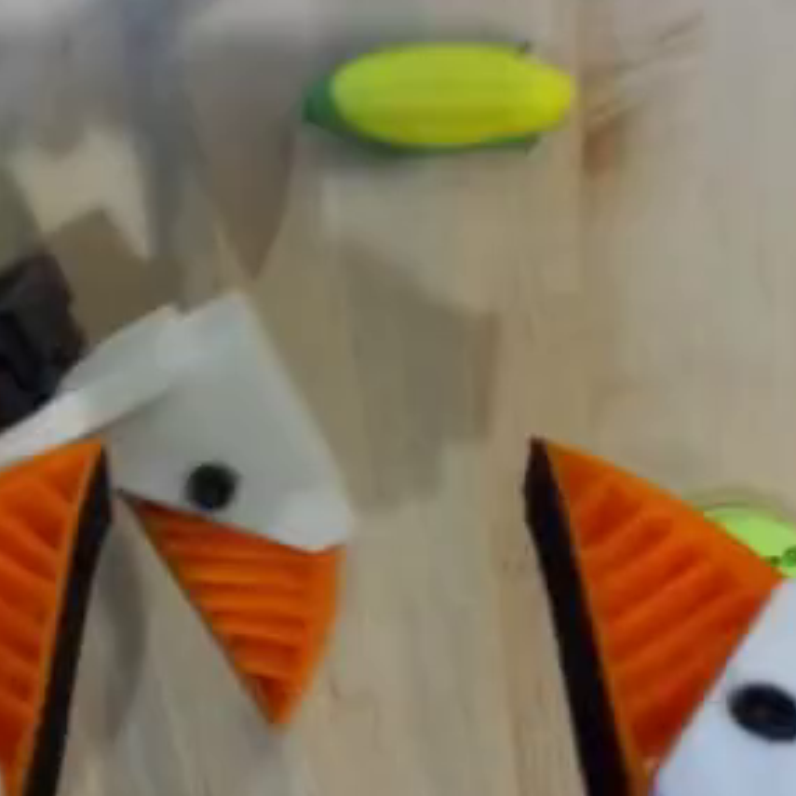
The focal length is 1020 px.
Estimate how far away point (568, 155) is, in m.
0.372
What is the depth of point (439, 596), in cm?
42.8
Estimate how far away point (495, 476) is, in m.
0.412
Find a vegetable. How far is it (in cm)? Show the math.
Location: (442, 90)
Opposite edges: (305, 99), (571, 99)
Span in pixels = 571 − 305 = 266 px
Actual span ≈ 8.9 cm
Distance = focal length × actual span ÷ span in pixels = 1020 × 8.9 ÷ 266 = 34.1 cm
